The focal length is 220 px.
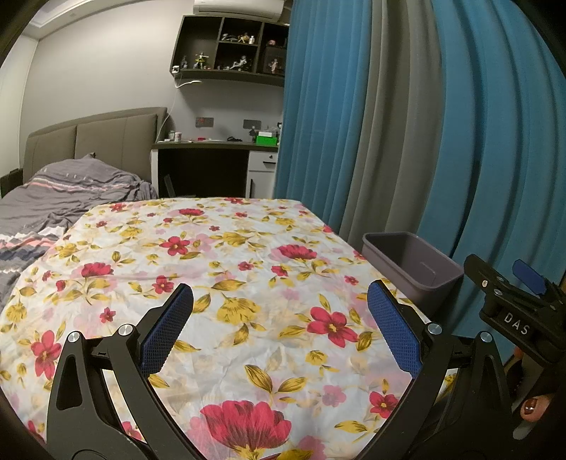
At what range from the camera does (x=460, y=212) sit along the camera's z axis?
0.424m

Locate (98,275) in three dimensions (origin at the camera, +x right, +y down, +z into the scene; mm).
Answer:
(-340, 94, 287)

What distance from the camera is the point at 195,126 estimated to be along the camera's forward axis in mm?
1766

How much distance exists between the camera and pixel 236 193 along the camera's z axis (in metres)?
1.663

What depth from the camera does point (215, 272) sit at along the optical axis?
1.232ft

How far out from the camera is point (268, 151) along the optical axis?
60.18 inches

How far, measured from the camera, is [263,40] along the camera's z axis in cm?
140.3

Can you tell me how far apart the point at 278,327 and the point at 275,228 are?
0.339 meters

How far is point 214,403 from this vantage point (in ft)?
0.521

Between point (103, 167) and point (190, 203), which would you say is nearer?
point (190, 203)

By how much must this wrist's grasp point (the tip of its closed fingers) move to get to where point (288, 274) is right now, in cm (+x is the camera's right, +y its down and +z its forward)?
(1.4, 5.9, 27.1)

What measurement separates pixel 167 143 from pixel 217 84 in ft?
2.845

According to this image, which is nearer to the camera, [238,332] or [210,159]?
[238,332]

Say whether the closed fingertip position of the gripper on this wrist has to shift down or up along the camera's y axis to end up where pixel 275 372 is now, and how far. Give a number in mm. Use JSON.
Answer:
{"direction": "down", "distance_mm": 138}

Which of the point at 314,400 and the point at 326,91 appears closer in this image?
the point at 314,400

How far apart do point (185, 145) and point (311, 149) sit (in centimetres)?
88.4

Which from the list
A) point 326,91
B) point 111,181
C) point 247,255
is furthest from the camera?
point 111,181

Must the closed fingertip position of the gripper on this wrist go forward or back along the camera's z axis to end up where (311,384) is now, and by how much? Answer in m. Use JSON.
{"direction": "forward", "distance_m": 0.066}

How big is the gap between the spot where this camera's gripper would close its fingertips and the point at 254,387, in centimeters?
15.8

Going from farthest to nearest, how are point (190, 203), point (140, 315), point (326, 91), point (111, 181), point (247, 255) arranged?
point (111, 181)
point (326, 91)
point (190, 203)
point (247, 255)
point (140, 315)

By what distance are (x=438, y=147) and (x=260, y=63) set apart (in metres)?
1.722

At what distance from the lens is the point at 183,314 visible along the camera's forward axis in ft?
0.310

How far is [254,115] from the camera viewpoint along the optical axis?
1.910 meters

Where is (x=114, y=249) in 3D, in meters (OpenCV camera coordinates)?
(-0.370, 0.053, 0.373)

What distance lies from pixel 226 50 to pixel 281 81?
60.0 centimetres

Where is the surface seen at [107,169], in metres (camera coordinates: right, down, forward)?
(-1.364, -0.438, 1.242)

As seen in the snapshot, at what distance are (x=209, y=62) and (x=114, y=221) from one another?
5.601ft
